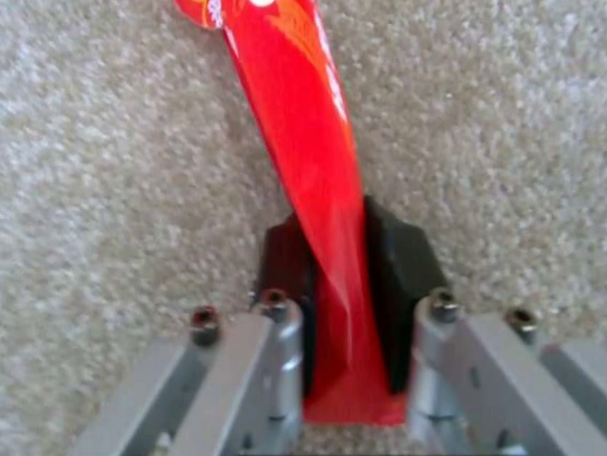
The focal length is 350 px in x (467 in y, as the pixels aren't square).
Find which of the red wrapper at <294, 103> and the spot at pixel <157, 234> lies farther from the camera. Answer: The spot at pixel <157, 234>.
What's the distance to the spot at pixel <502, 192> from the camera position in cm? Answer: Estimated at 14.1 cm.
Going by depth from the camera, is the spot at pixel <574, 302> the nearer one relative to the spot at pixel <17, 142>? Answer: Yep
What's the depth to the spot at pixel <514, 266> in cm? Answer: Approximately 13.4 cm.
